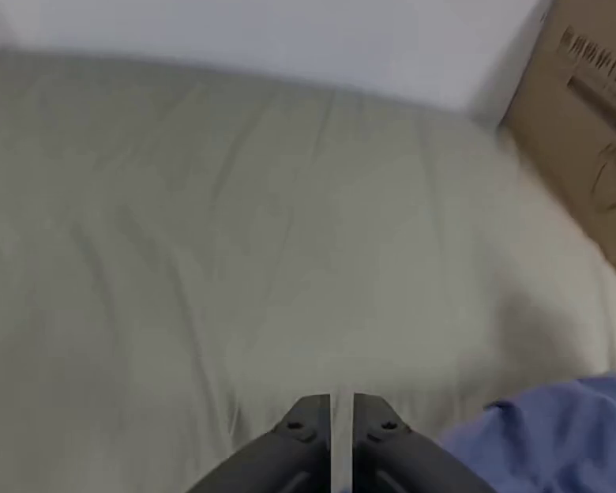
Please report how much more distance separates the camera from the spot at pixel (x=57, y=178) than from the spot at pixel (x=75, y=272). around 10.4 centimetres
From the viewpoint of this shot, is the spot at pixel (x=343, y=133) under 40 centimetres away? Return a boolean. false
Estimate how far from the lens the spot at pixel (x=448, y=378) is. around 46.3 centimetres
